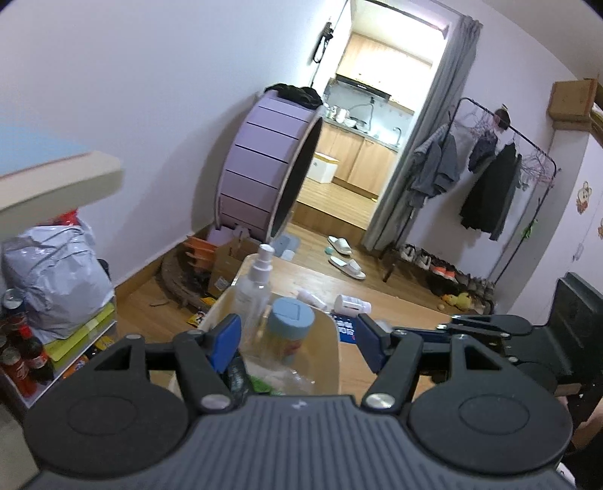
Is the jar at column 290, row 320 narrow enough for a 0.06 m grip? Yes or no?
Yes.
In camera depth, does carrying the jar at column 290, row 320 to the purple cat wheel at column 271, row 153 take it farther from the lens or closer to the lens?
farther
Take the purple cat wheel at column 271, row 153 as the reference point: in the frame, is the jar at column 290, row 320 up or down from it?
down
